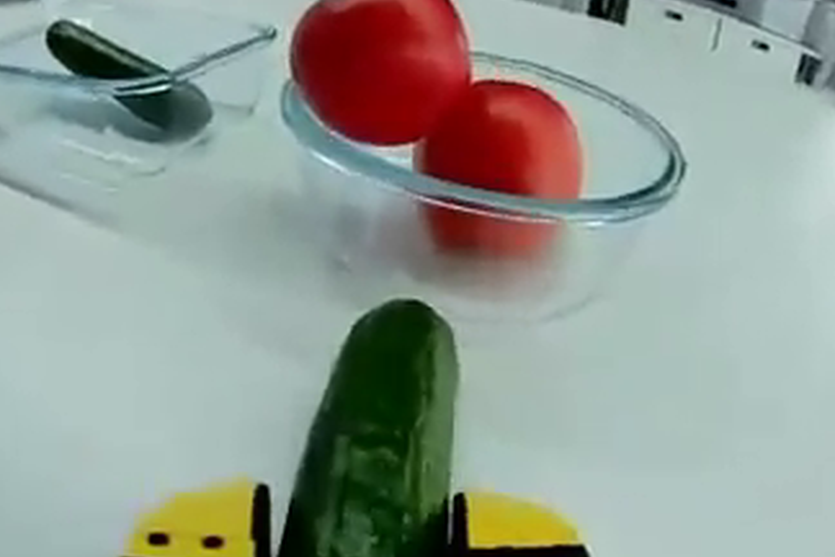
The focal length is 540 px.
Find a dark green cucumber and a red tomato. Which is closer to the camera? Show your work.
Dark green cucumber: pixel (99, 50), depth ≈ 31.5 cm
Red tomato: pixel (377, 55), depth ≈ 18.1 cm
Comparison: 18.1 < 31.5
Answer: red tomato
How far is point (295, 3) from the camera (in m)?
0.685
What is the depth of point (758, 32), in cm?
165.4
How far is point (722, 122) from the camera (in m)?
0.449
